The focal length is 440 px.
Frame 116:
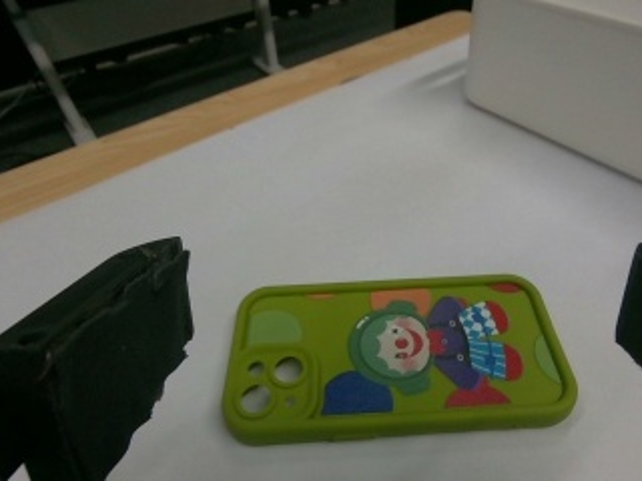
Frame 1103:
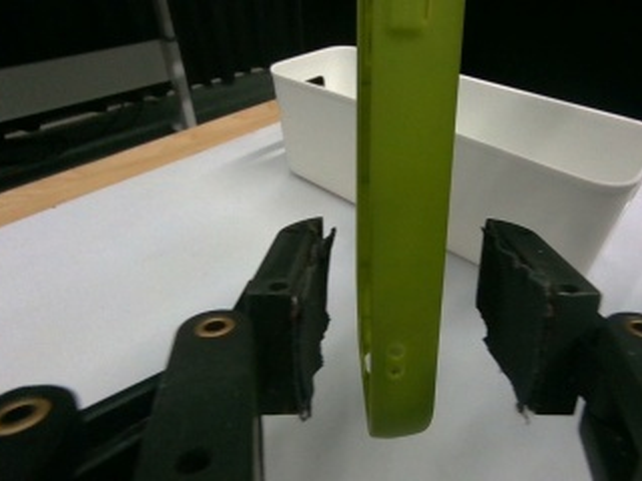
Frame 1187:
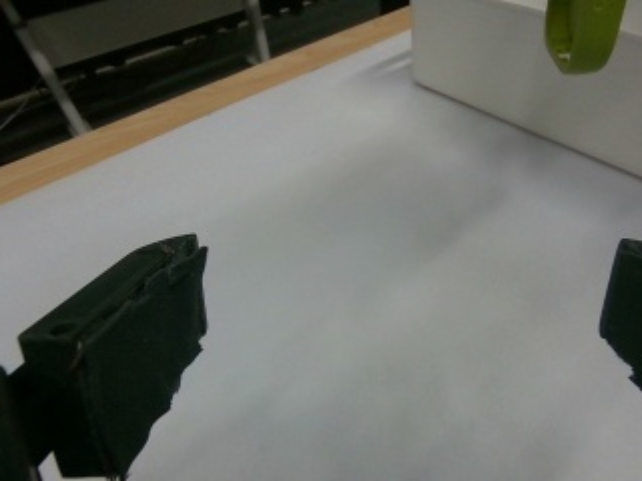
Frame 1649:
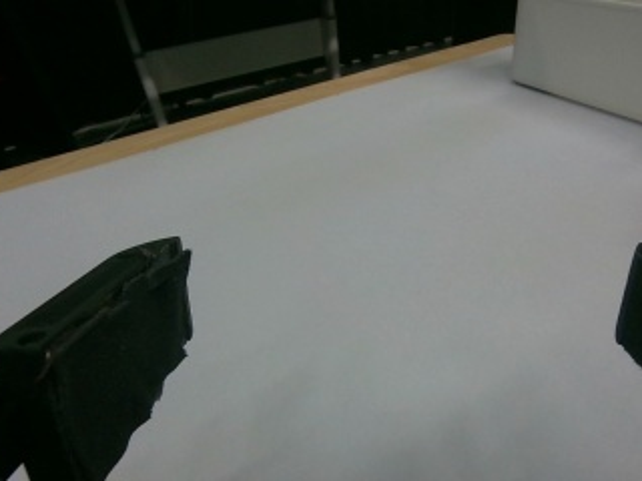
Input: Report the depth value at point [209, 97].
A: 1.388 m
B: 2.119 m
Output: B
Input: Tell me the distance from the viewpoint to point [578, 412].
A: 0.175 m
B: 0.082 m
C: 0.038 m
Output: A
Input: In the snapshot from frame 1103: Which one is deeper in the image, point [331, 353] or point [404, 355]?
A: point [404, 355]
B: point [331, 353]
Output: B
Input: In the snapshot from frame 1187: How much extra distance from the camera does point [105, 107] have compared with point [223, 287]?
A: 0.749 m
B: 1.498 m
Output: B
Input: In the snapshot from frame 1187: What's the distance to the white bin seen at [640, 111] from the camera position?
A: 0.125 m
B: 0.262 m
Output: B
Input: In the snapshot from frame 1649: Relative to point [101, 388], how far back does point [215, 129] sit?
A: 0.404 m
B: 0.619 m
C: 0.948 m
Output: A
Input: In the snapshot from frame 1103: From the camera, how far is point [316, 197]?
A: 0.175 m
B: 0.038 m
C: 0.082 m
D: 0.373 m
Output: D
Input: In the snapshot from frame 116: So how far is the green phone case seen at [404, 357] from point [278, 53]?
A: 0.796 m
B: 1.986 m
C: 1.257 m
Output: B
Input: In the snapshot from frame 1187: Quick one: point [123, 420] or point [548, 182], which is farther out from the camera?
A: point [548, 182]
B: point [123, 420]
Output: A
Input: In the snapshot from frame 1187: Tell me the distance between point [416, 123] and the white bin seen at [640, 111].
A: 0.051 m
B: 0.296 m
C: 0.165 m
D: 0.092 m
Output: C
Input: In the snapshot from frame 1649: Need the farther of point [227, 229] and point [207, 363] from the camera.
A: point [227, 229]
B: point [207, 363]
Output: A
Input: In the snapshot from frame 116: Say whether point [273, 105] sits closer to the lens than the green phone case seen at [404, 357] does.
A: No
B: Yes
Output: A
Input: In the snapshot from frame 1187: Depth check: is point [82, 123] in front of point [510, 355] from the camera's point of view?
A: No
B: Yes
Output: A
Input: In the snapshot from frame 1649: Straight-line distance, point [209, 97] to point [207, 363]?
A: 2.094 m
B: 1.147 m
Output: A
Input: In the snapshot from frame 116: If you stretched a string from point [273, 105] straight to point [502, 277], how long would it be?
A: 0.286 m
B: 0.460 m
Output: A
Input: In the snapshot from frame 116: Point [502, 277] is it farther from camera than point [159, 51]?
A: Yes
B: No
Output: B
